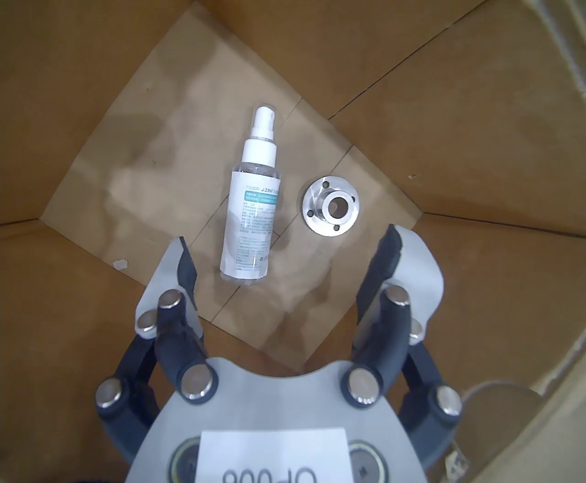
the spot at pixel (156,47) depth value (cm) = 16.3
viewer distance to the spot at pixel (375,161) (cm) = 20.6
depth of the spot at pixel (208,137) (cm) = 18.4
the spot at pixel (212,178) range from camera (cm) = 19.1
